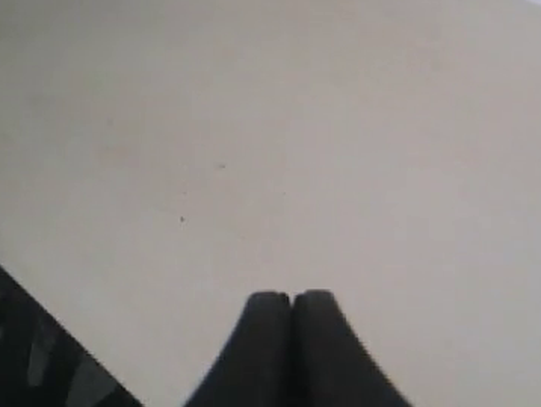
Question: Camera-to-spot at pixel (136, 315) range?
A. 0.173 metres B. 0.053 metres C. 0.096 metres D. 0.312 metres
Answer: D

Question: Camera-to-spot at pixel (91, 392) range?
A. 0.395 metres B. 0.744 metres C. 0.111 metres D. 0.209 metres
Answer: A

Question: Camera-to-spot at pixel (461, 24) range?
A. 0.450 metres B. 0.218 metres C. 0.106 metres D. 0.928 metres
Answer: B

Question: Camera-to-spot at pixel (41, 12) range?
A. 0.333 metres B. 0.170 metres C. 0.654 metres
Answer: A

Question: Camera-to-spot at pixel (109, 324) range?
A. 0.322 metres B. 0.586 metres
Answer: A

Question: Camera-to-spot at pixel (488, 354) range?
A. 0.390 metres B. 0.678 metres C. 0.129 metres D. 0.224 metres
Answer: D

